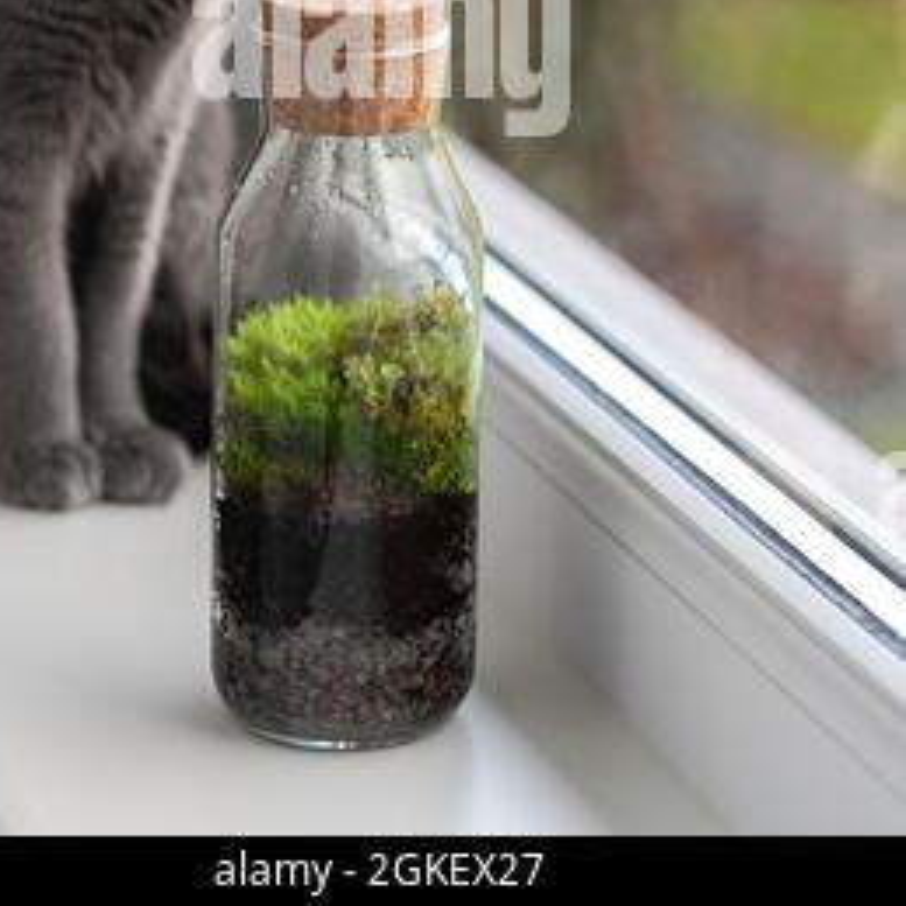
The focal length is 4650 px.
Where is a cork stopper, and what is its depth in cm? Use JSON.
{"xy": [355, 54], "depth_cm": 160.1}
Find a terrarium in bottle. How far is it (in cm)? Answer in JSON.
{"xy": [348, 379], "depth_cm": 162.8}
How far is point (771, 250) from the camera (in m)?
1.706
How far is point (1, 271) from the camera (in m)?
1.796
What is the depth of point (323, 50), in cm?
160.3
